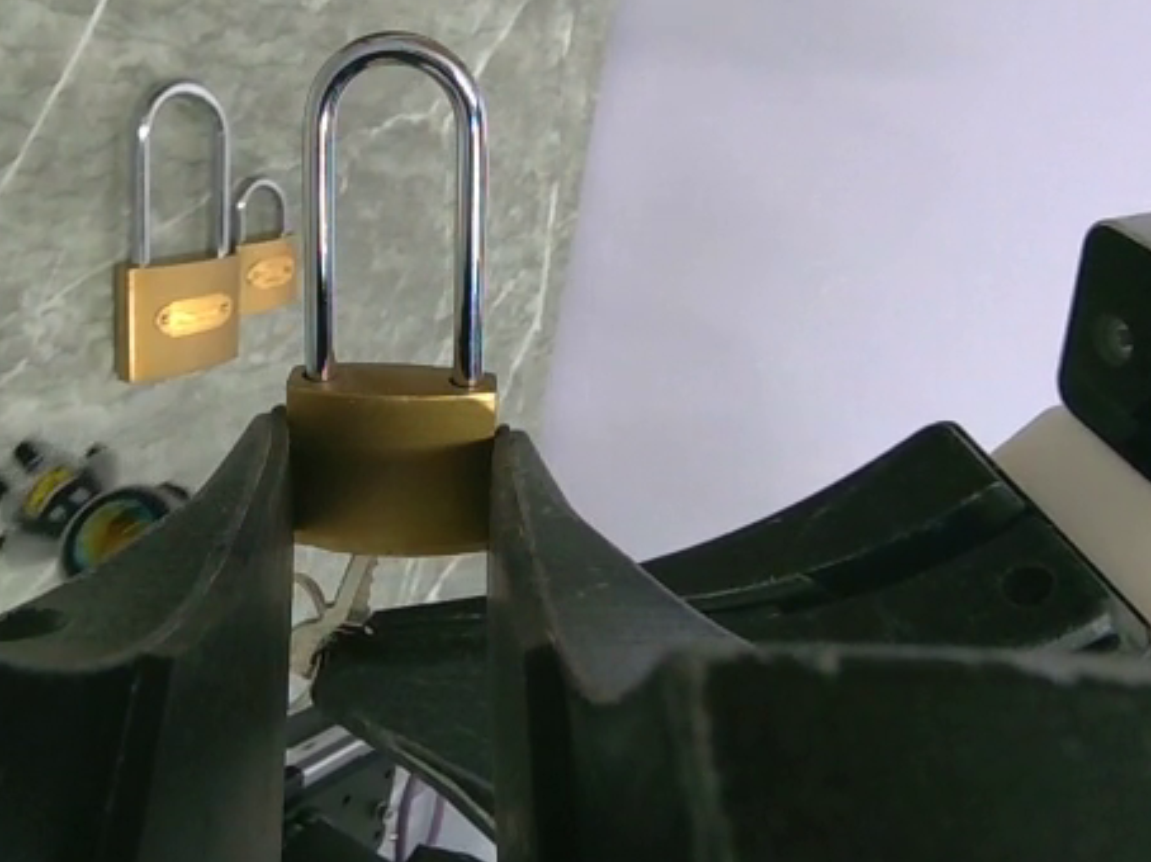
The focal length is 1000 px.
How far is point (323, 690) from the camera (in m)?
0.159
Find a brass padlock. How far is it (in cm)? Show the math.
Location: (389, 439)
Opposite edges: (391, 34), (391, 553)
Size in pixels = 553 - 34 = 519 px
True size: about 7.0 cm
Distance = focal length * true size / size in pixels = 1000 * 7.0 / 519 = 13.5 cm
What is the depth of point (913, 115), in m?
0.629
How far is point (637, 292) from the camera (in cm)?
72.6
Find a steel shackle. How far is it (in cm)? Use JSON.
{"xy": [411, 51], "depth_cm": 12.3}
